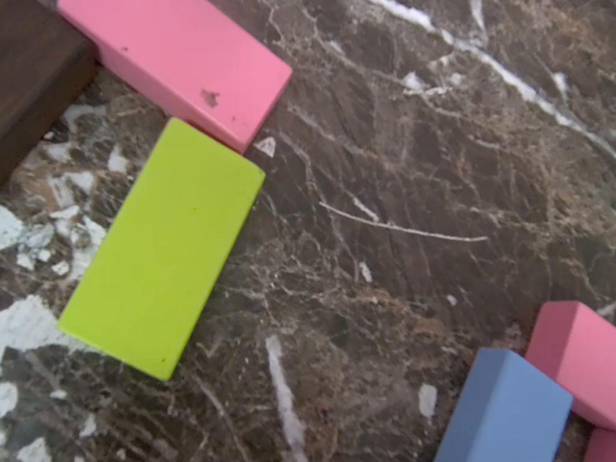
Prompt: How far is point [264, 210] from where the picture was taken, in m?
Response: approx. 0.131 m

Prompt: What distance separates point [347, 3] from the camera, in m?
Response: approx. 0.157 m

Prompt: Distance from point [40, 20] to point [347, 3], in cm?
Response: approx. 10.2 cm

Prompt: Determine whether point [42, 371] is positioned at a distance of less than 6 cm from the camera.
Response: no

